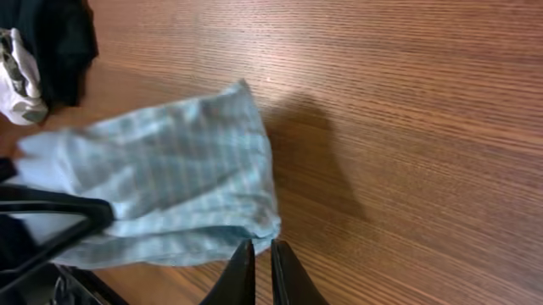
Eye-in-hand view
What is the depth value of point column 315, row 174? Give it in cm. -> Somewhere near 24.3cm.
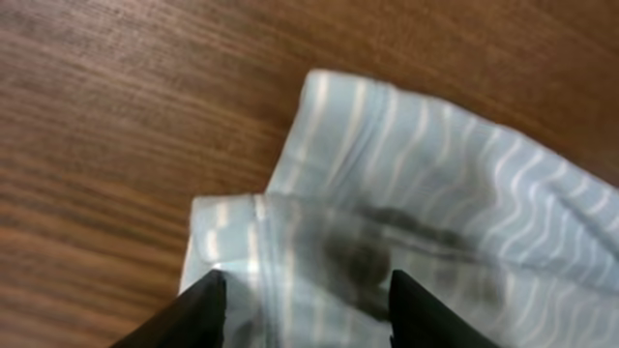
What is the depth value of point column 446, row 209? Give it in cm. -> Somewhere near 11.2cm.
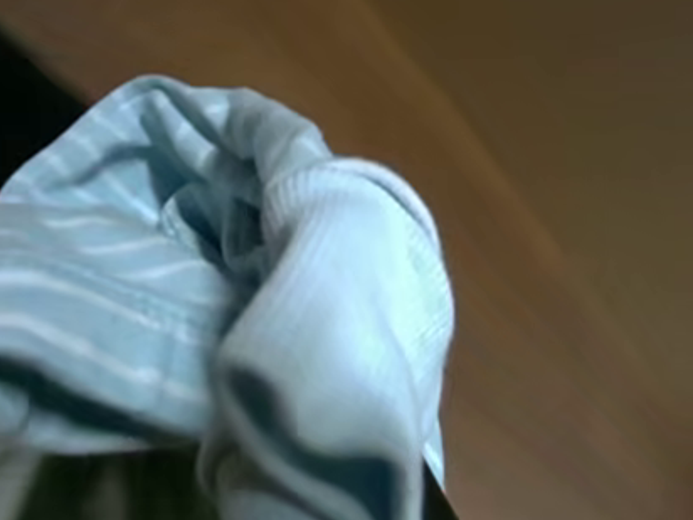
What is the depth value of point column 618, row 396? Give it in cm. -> Somewhere near 55.4cm.
